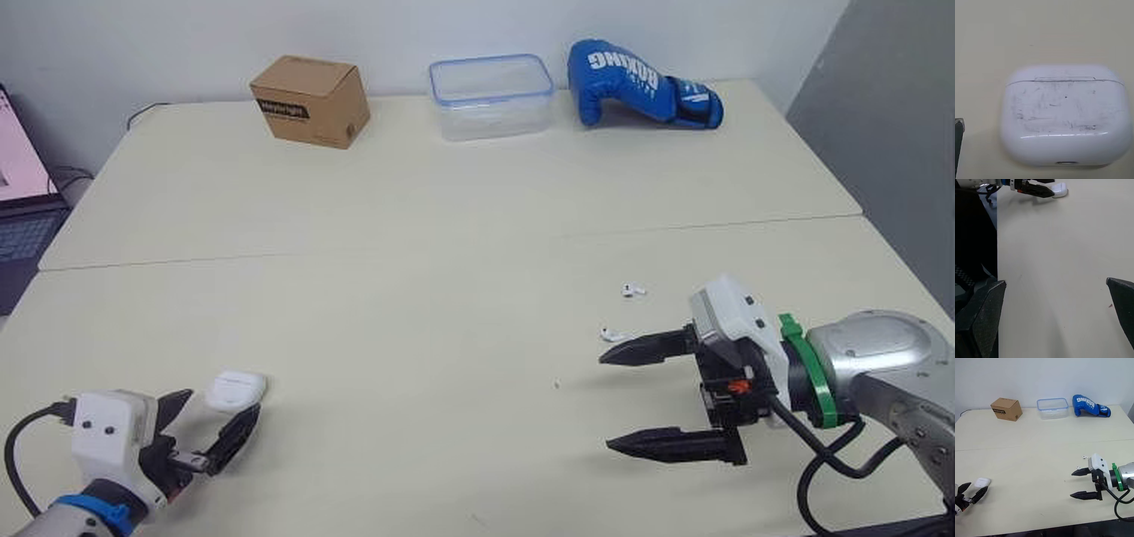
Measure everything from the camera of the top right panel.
For the earbud case at column 1065, row 113, the width is 4.8 cm.
The z-distance from the camera to the earbud case at column 1065, row 113 is 9.9 cm.
